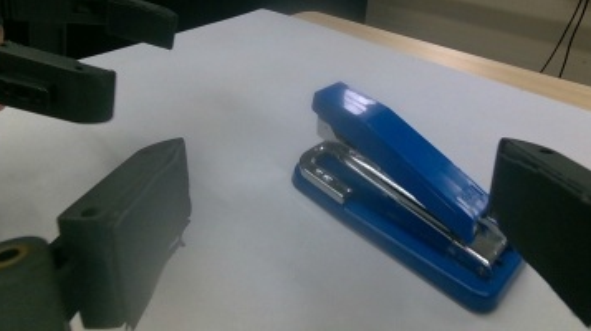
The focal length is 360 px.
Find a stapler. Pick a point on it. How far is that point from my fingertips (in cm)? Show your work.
Where the fingertips would meet: at (334, 152), depth: about 11.2 cm
Stapler: at (373, 174), depth: about 20.2 cm
Forward = object depth - fingertip depth = 20.2 - 11.2 = 9.0 cm
Right of the fingertips: about 2.9 cm
Down from the fingertips: about 1.8 cm
Total distance = sqrt(forward^2 + right^2 + down^2) = sqrt(9.0^2 + 2.9^2 + 1.8^2) = 9.6 cm
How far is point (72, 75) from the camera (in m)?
0.128
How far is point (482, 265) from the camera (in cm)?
16.3
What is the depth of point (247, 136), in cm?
28.4
